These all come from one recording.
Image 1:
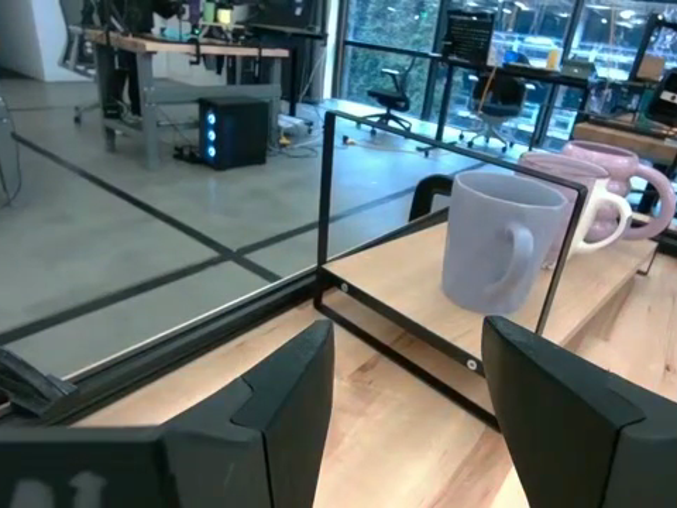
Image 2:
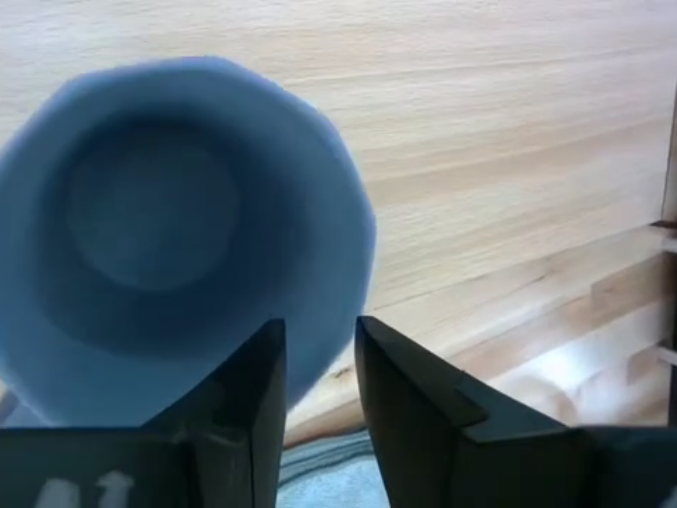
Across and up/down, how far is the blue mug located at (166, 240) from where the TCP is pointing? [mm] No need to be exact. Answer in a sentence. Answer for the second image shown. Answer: You point straight at the blue mug located at (166, 240) after moving 52 mm left and 2 mm up.
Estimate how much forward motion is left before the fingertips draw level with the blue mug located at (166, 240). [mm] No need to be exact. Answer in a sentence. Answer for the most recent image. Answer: The axial distance from the jaws to the blue mug located at (166, 240) is 70 mm.
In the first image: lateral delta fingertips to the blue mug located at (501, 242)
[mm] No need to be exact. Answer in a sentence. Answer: The horizontal offset in the image from the tool tip to the blue mug located at (501, 242) is 89 mm right.
